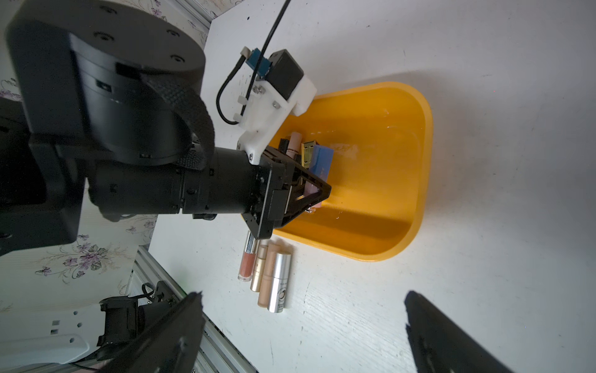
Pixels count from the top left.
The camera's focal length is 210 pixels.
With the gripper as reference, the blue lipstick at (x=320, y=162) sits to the right.
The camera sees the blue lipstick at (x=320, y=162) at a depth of 24.8 centimeters.
